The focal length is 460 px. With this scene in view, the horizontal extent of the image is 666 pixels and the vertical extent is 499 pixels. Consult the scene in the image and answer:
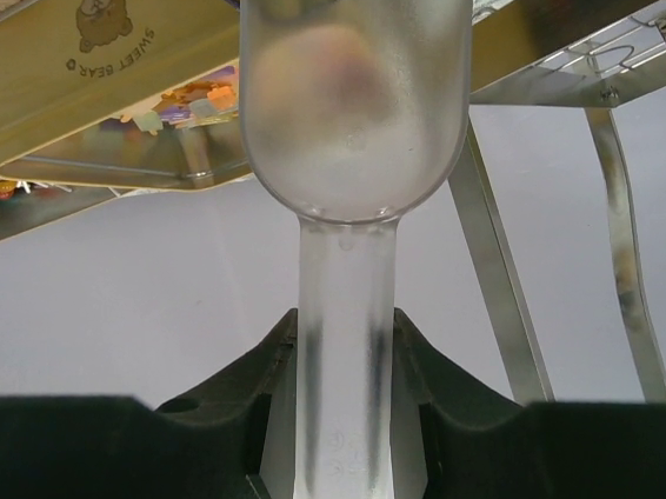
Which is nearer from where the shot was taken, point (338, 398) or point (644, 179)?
point (338, 398)

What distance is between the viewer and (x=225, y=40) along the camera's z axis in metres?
0.166

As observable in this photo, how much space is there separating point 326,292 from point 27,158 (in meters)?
0.209

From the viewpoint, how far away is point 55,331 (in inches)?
21.37

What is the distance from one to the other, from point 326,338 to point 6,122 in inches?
7.05

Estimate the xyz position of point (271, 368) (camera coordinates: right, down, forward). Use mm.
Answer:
(-12, 23, 90)

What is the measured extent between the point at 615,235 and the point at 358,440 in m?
0.378

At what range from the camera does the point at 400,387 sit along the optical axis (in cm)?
10.3

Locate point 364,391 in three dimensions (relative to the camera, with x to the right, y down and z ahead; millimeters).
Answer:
(8, 35, 113)

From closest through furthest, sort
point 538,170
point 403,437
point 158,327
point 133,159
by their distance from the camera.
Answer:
point 403,437, point 133,159, point 538,170, point 158,327

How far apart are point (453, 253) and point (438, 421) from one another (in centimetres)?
63.7

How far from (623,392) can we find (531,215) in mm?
235

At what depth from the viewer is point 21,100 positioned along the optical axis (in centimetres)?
19.5

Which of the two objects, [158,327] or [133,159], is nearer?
[133,159]

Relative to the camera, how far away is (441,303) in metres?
0.706

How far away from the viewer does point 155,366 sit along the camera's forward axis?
1.976 ft

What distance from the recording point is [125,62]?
0.179 m

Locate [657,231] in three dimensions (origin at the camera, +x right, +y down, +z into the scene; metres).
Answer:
(0.348, -0.020, 0.480)

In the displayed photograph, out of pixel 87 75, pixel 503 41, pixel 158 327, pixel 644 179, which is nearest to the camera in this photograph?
pixel 87 75

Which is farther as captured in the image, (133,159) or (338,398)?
(133,159)

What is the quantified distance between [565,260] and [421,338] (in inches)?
20.50

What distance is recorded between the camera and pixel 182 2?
170 mm

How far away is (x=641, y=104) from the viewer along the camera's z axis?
471 millimetres
